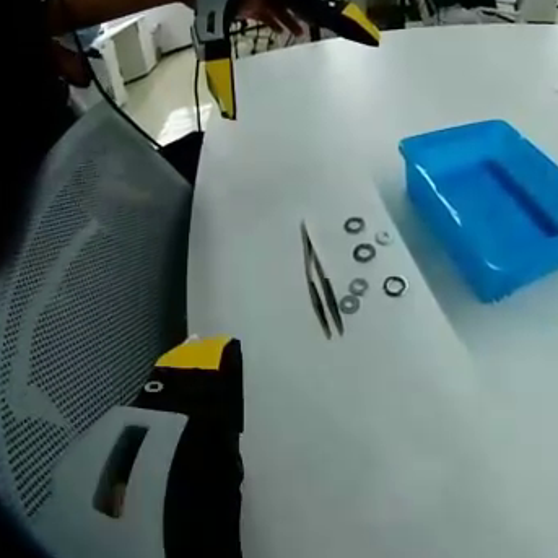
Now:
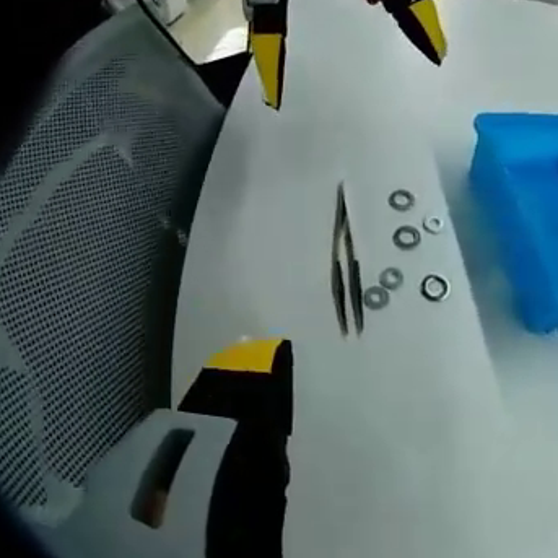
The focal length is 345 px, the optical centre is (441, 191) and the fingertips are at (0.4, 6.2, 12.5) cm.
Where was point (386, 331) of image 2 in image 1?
[362, 329]
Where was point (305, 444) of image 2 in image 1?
[300, 439]
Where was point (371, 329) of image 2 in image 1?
[350, 330]
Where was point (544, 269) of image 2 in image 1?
[475, 246]
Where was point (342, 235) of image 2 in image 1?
[311, 261]
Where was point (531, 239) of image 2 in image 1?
[460, 227]
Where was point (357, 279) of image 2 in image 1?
[331, 293]
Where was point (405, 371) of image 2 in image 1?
[384, 357]
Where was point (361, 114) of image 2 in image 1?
[308, 161]
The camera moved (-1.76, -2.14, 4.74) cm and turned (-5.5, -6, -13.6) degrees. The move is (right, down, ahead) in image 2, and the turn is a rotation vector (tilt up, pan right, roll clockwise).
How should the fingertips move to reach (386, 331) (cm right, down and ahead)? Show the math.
In image 1: (362, 329)
Lens distortion: significant, but it mostly cancels in the depth
With the camera's turn undone = (362, 329) rotated by (5.5, 6, 13.6) degrees = (376, 273)
Parallax in y = 273 - 331 = -58 px
Pixels from centre = 273 - 191 = 82 px
Depth = (focal length * move down - pixels from centre * move ahead) / parallax = (345 * (-2.14) - 82 * 4.74) / (-58) = (-738.3 - 388.68) / (-58) = -1126.98 / (-58) = 19.4 cm
Right of the camera ~ -3.3 cm
Down from the camera ~ 8.5 cm
From the fingertips = (right, down, depth) - fingertips = (-3.3, 8.5, 19.4) - (0.4, 6.2, 12.5) = (-3.7, 2.3, 6.9) cm
Between the fingers? no
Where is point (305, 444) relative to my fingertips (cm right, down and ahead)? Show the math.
In image 1: (300, 439)
Lens distortion: too large to triangulate
Depth ~ 13.6 cm
Right of the camera ~ -7.3 cm
Down from the camera ~ 13.5 cm
From the fingertips = (right, down, depth) - fingertips = (-7.3, 13.5, 13.6) - (0.4, 6.2, 12.5) = (-7.7, 7.3, 1.1) cm
Between the fingers? no
